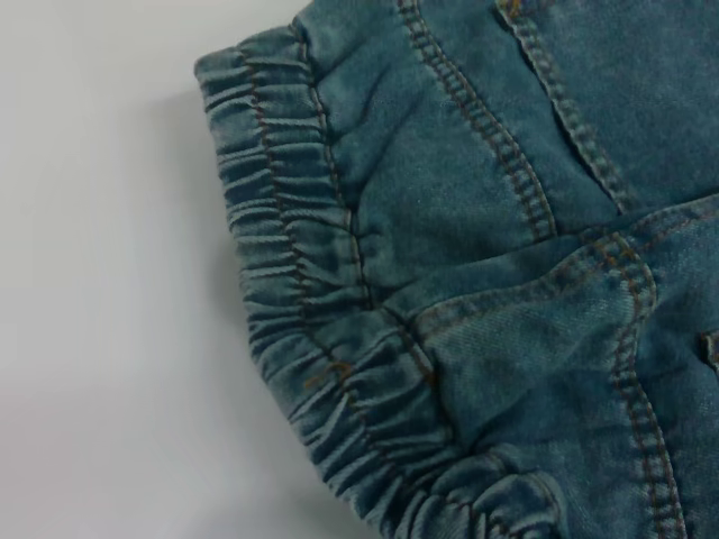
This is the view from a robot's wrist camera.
Which is nearer to the camera, would you say: point (98,149) or point (292,496)? Answer in a sentence. Between point (98,149) and point (292,496), the one that comes first in depth is point (292,496).
Which of the two, point (364,448) or point (223,181), is further from the camera? Answer in a sentence. Of point (364,448) and point (223,181), the more distant from the viewpoint is point (223,181).
How far is point (224,472) from where the picture was taken? Answer in a sentence. From where the picture was taken, point (224,472) is about 228 millimeters away.
Find the distance between point (364,448) and point (98,149). Answer in a sentence. The distance from point (364,448) to point (98,149) is 157 millimeters.
How far away from the viewer does point (530,412) sit? Answer in a sentence. Point (530,412) sits 231 millimeters from the camera.
Say the depth of point (123,431). Answer in a sentence. The range from the camera to point (123,431) is 232 millimeters.
Not the pixel distance, the real one: how far is point (530,412) from point (223,181)? Tell me briefly. Straight-line distance, point (530,412) to point (223,181): 137 millimeters.
